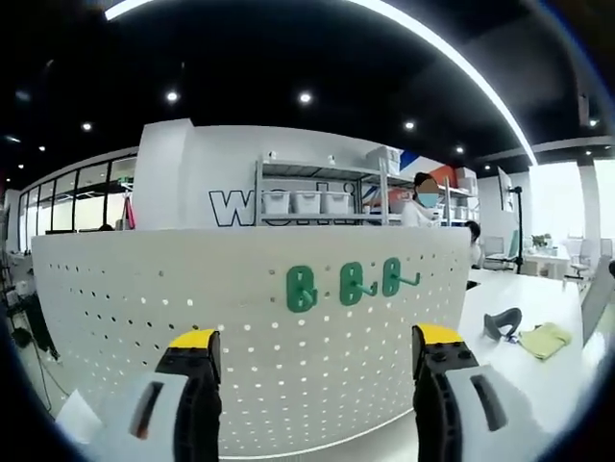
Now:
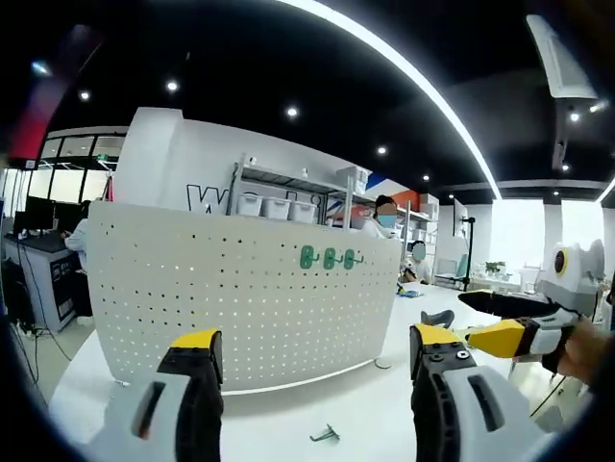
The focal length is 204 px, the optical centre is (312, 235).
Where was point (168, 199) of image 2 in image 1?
[190, 210]
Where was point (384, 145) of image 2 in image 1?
[411, 119]
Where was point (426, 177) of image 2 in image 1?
[459, 149]
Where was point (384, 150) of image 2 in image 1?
[412, 125]
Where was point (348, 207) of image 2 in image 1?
[384, 191]
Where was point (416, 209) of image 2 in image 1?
[454, 185]
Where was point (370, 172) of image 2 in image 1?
[401, 151]
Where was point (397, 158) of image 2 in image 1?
[427, 132]
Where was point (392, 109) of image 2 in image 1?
[411, 78]
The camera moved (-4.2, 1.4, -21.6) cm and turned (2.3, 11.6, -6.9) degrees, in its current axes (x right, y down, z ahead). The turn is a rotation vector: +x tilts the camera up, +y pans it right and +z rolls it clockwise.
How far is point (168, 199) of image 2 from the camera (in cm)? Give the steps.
In image 1: (190, 210)
Lens distortion: too large to triangulate
Depth by eye ~ 211.0 cm
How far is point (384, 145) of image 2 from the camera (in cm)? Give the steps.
In image 1: (411, 119)
Lens distortion: too large to triangulate
Depth by eye ~ 320.6 cm
